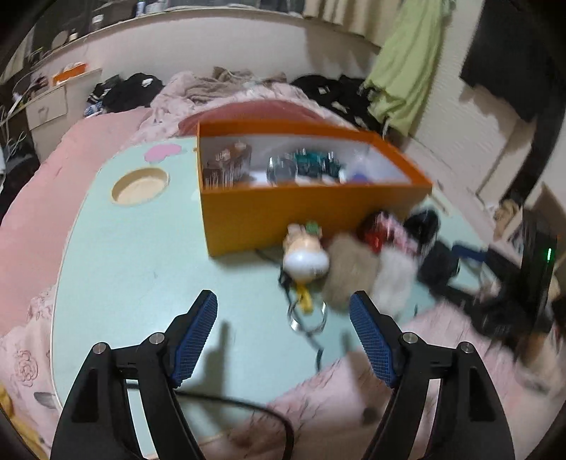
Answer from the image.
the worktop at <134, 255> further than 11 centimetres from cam yes
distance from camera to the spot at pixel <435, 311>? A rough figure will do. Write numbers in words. sixteen centimetres
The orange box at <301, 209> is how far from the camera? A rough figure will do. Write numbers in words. sixteen centimetres
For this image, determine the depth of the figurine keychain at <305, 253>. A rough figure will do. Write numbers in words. fourteen centimetres
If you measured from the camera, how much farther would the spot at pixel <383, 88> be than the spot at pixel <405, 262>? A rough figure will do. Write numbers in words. seventy-two centimetres
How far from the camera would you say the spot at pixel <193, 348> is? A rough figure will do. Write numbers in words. seven centimetres
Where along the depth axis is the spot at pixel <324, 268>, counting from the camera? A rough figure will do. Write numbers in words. fourteen centimetres
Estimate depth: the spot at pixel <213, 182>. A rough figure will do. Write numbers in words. twenty centimetres
